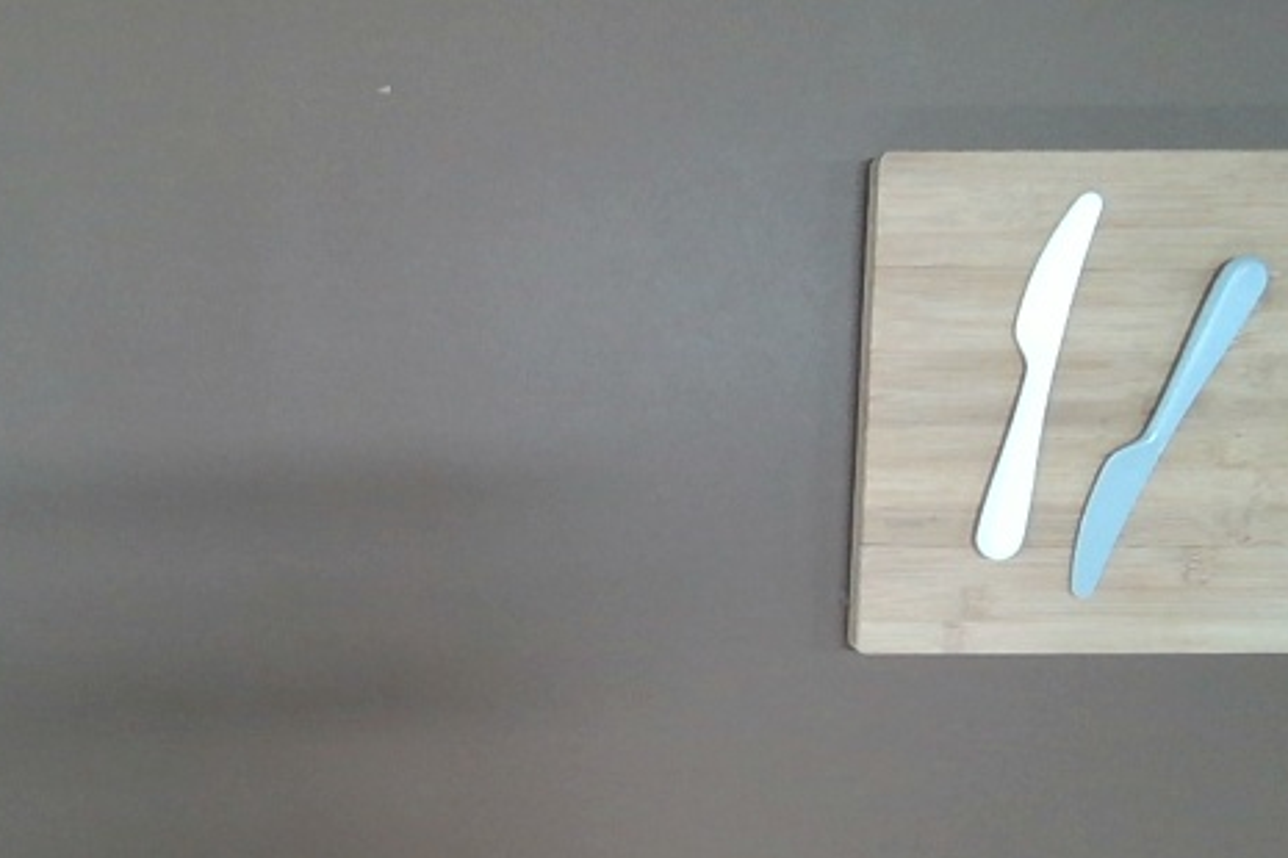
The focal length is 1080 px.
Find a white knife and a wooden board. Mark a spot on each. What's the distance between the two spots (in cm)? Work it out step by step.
White knife: at (1051, 289), depth: about 49.6 cm
Wooden board: at (1247, 552), depth: about 52.1 cm
Difference in the image plane: about 16.3 cm
Depth difference = 52.1 - 49.6 = 2.5 cm
Straight-line distance = sqrt(difference in the image plane^2 + depth difference^2) = sqrt(16.3^2 + 2.5^2) = 16.5 cm
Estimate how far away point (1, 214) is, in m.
0.507
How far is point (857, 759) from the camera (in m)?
0.553
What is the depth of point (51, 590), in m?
0.540
